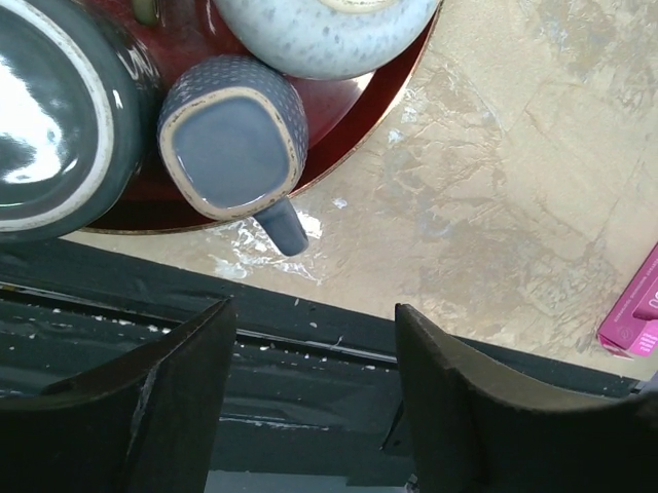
(1) Name the horizontal side of the pink box at (629, 329), as seen in the picture, where the gripper is.
Solution: left
(2) Getting the pink box at (629, 329) to the mug at (231, 127) means moving it which way on screen, right or left?
Solution: left
(3) For a robot that picked up the red tray at (343, 108), which way would it carry it to reach the mug at (231, 127), left or right in the frame?
Solution: left
(4) In the camera image, is the pink box at (629, 329) up or down from the red tray at (343, 108)?
Solution: down
(5) With respect to the pink box at (629, 329), where is the mug at (231, 127) in depth from the camera: closer or farther?
Solution: closer
(6) To land on the pink box at (629, 329), should the mug at (231, 127) move up or down on screen?
Solution: down
(7) Does the pink box at (629, 329) have to move farther from or closer to the camera to get to the red tray at (343, 108)?
Solution: closer
